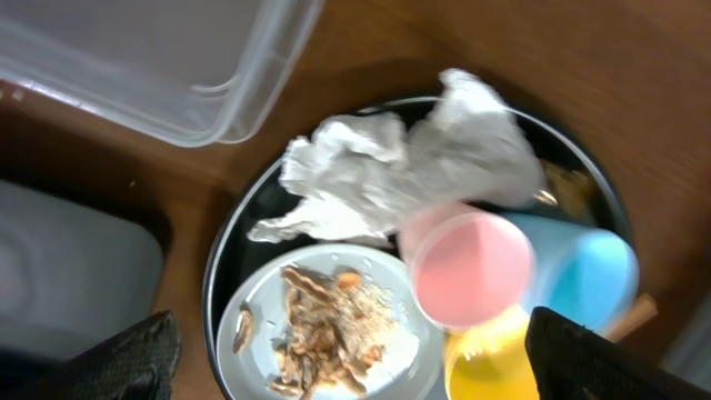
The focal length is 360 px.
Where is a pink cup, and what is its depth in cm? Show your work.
Location: (464, 249)
Edges: (412, 281), (529, 242)
Size in the image = √((529 − 412)² + (281 − 242)²) = 123 px
Physical size ≈ 7.3 cm
Distance from the camera = focal length × physical size / size in the image = 360 × 7.3 / 123 = 21.4 cm
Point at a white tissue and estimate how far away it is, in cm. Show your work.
Location: (371, 172)
Edges: (283, 185), (518, 129)
Size in the image = √((518 − 283)² + (185 − 129)²) = 242 px
Physical size ≈ 17.6 cm
Distance from the camera = focal length × physical size / size in the image = 360 × 17.6 / 242 = 26.2 cm
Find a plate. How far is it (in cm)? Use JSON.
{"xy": [401, 377], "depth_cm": 32.4}
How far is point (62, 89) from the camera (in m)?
0.25
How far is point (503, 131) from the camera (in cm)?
25.9
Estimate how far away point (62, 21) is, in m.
0.23
